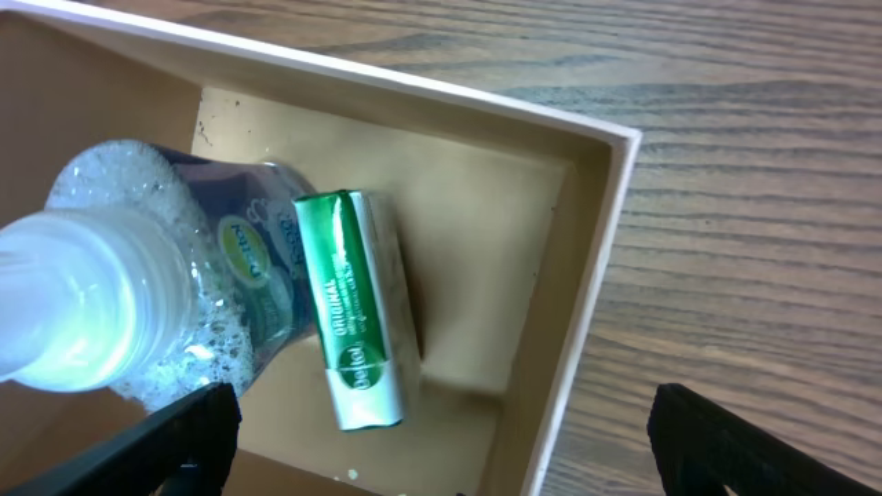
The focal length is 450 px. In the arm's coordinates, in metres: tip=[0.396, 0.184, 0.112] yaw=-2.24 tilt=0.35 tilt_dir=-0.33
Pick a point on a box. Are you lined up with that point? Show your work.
Box: at (500, 171)
Where the gripper would land: (467, 295)
Gap right in the image: about 0.014 m
Gap up in the image: about 0.058 m
Image right, in the arm's axes = (cos(yaw), sin(yaw)) = (cos(-2.24), sin(-2.24)) = (-0.620, -0.784)
Image up, in the arm's axes = (-sin(yaw), cos(yaw)) = (0.784, -0.620)
Move = gap right * image right + gap up * image up = 0.014 * (-0.620, -0.784) + 0.058 * (0.784, -0.620) = (0.037, -0.047) m
Goal = tip + move = (0.396, 0.184) + (0.037, -0.047) = (0.433, 0.137) m
Length of the move = sqrt(0.037^2 + (-0.047)^2) = 0.060 m
Lined up (within 0.02 m)? 0.060 >= 0.02, so no
